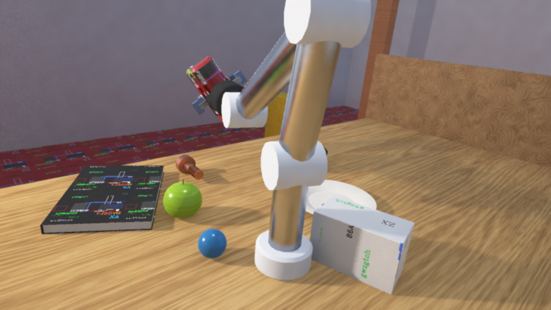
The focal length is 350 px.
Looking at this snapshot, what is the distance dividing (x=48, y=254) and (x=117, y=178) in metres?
0.21

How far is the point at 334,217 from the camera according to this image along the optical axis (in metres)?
0.46

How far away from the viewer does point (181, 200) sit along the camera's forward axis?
54.3cm

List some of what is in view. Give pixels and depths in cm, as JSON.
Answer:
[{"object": "box", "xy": [360, 242], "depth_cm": 44.8}, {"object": "ball", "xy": [212, 243], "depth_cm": 46.3}, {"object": "bolt", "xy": [189, 166], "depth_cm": 71.0}, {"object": "book", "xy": [107, 200], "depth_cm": 57.5}]

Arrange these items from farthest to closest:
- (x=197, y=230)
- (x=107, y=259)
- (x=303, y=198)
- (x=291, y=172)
(x=197, y=230) → (x=107, y=259) → (x=303, y=198) → (x=291, y=172)

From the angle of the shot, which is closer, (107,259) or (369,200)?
(107,259)

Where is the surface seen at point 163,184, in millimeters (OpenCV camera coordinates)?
(-221, 57, 685)

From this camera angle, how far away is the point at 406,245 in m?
0.45

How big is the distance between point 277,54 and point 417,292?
0.35m

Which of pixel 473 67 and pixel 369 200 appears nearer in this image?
pixel 369 200

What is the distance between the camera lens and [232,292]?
1.396ft

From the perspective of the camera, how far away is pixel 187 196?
54.7 cm

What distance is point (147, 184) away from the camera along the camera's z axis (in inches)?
25.24

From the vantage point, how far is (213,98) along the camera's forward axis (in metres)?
0.66

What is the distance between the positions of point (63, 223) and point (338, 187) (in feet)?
1.59

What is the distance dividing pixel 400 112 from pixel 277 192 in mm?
985

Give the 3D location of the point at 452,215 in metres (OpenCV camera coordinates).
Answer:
(0.338, 0.115, 0.663)

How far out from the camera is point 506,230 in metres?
0.63
